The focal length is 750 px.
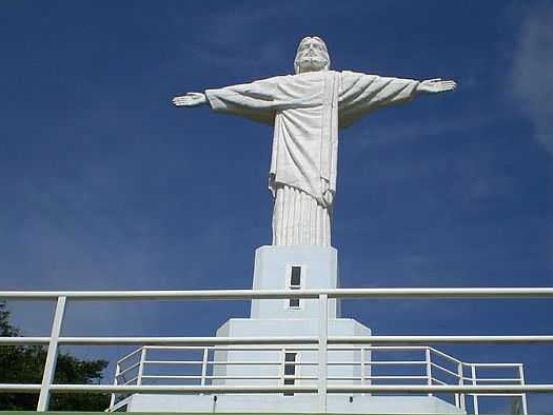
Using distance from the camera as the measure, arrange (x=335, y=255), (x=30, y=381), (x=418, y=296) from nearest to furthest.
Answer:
1. (x=418, y=296)
2. (x=335, y=255)
3. (x=30, y=381)

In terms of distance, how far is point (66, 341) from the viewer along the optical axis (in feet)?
16.9

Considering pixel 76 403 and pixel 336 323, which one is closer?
pixel 336 323

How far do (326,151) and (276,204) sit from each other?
1054 millimetres

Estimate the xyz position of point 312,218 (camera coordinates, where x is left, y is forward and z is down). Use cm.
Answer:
(-49, 1029, 15)

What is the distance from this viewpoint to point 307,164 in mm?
10599

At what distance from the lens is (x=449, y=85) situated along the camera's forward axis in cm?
1106

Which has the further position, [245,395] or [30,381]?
[30,381]

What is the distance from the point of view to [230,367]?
8785 mm

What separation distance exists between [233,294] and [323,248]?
465cm

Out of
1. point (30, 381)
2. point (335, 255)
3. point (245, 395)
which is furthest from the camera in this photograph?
point (30, 381)

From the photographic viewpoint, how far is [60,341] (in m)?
5.20

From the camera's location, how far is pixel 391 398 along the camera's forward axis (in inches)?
311

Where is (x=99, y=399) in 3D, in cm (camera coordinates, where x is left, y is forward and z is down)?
(602, 2548, 654)

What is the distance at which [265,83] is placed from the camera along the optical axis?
11379 mm

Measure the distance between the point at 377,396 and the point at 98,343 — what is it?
13.5 feet

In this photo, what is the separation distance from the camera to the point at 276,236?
1025 centimetres

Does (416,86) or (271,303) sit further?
(416,86)

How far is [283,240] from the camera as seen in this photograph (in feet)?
33.3

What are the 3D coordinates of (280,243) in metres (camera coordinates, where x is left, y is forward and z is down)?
(-0.06, 10.13, 0.49)

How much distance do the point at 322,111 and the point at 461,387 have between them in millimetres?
6849

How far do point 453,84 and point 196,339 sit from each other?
23.8 feet

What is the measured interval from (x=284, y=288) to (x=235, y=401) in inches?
78.2
